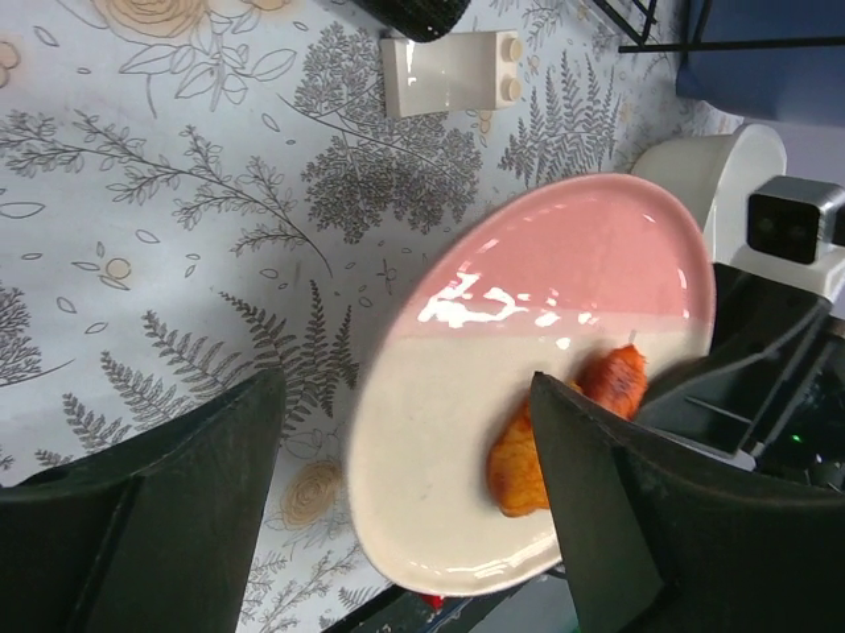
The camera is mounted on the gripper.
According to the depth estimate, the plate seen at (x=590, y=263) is 21.5 cm from the camera.
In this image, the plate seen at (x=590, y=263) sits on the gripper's right.
